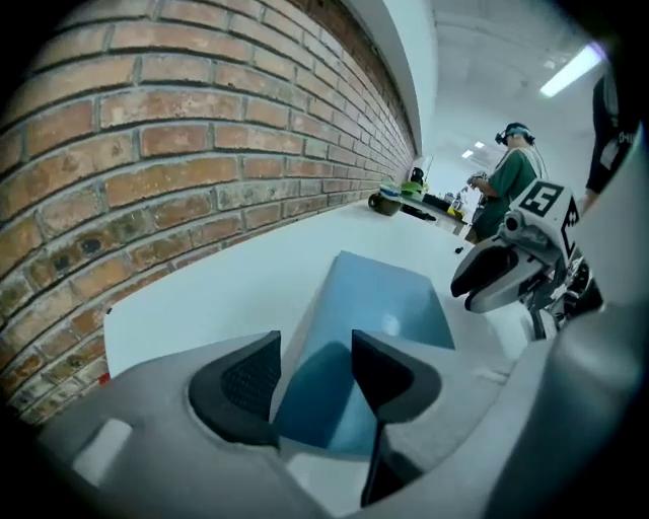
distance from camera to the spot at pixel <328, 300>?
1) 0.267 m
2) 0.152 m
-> 2) 0.152 m
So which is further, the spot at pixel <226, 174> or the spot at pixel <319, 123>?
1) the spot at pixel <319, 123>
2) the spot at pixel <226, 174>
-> 1) the spot at pixel <319, 123>
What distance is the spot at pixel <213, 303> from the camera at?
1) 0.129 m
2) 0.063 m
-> 1) 0.129 m
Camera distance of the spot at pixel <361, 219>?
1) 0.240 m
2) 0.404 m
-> 2) 0.404 m
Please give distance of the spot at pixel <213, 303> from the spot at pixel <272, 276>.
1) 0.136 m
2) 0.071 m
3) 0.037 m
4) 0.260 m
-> 2) 0.071 m
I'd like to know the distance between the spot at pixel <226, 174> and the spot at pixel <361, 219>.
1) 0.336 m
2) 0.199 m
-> 1) 0.336 m
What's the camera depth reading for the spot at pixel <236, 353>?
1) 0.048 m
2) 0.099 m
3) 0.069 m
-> 3) 0.069 m
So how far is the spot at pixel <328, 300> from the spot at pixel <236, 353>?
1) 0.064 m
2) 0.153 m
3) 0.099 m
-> 3) 0.099 m
